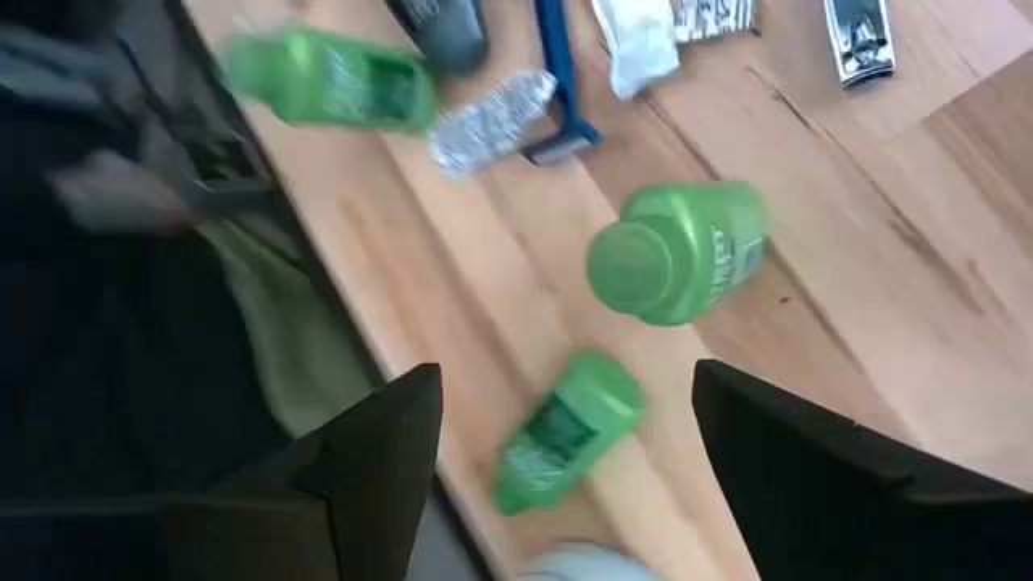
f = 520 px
the small green bottle seen at (328,79) max extent ... 4 inches
the small green bottle seen at (328,79) distance from lens ... 8 inches
